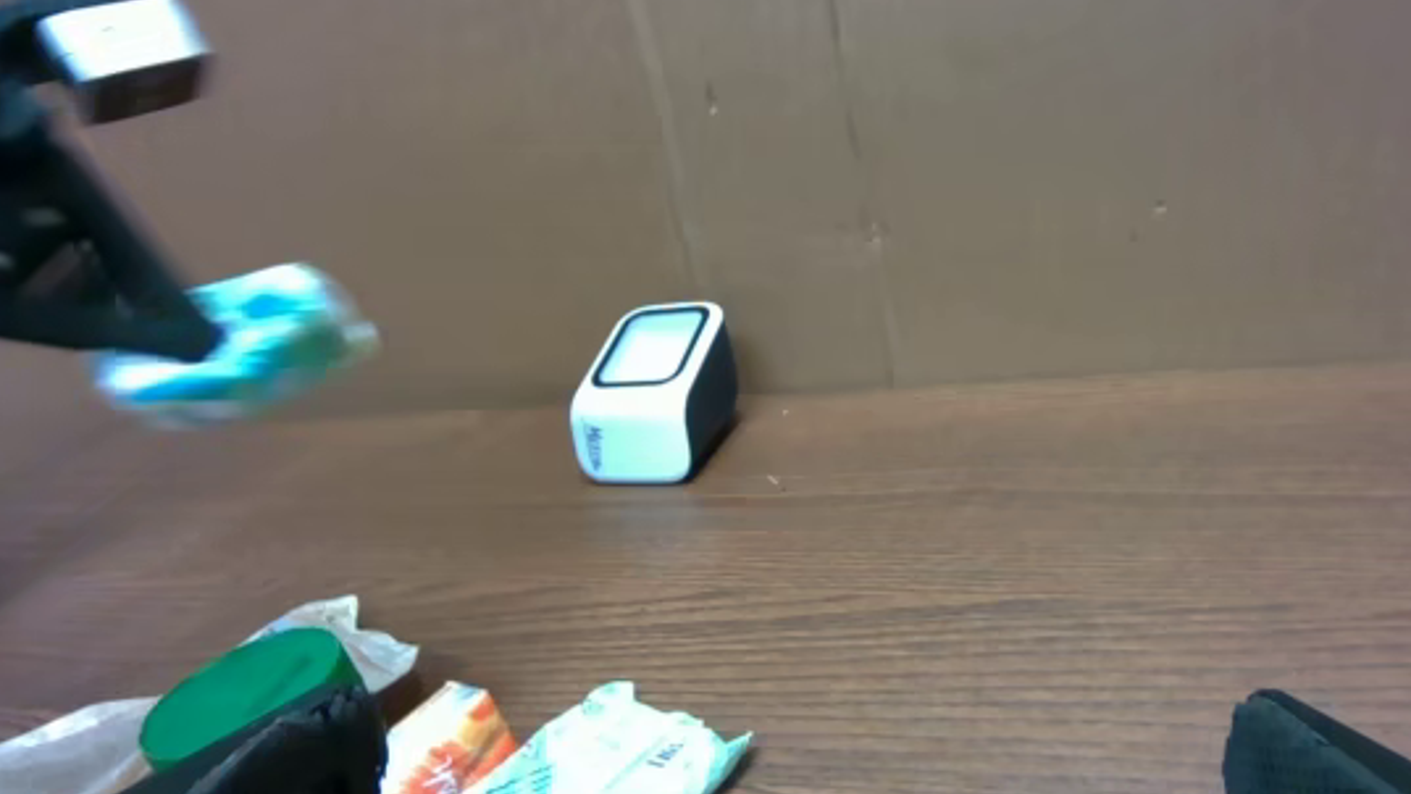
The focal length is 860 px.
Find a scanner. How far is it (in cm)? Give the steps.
Location: (655, 387)
Edges: (576, 393), (737, 393)
Span in pixels = 737 − 576 = 161 px
True span ≈ 11.4 cm
Distance = focal length × true span ÷ span in pixels = 860 × 11.4 ÷ 161 = 60.9 cm
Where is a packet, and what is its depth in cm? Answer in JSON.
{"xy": [245, 343], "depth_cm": 30.7}
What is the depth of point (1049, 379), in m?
0.620
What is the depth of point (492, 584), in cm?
50.2
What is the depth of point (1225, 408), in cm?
53.5
